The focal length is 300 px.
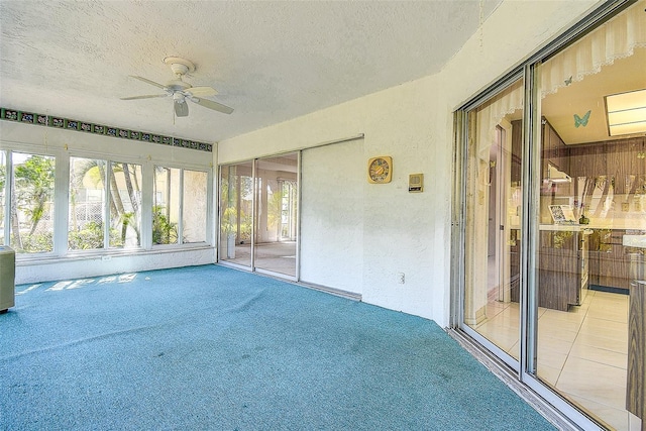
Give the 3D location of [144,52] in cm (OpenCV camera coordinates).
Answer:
(-176, -161, 293)

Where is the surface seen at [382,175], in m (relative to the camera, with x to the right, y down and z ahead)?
(0.76, -0.52, 3.82)

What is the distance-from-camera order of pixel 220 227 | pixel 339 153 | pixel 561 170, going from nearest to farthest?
1. pixel 561 170
2. pixel 339 153
3. pixel 220 227

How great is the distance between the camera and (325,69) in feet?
10.8

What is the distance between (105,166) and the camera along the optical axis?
557cm

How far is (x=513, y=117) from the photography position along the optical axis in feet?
8.20

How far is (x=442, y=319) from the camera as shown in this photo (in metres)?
3.16

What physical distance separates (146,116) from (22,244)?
285 centimetres

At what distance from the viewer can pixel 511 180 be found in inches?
112

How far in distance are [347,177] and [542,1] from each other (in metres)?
2.88

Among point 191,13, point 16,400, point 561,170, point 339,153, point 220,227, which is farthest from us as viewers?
point 220,227

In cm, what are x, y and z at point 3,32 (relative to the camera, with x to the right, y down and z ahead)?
(-280, -160, 259)

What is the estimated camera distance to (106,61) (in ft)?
10.2

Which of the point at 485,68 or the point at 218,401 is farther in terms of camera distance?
the point at 485,68

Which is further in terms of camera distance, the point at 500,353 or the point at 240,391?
the point at 500,353

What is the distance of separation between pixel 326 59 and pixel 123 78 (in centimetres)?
244

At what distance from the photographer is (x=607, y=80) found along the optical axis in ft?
7.14

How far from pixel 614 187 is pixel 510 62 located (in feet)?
5.66

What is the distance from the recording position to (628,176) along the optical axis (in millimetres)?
2520

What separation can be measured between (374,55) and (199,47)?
1.71m

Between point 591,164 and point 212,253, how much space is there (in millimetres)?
6755

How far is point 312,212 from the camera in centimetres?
492

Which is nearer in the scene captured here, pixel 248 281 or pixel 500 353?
pixel 500 353
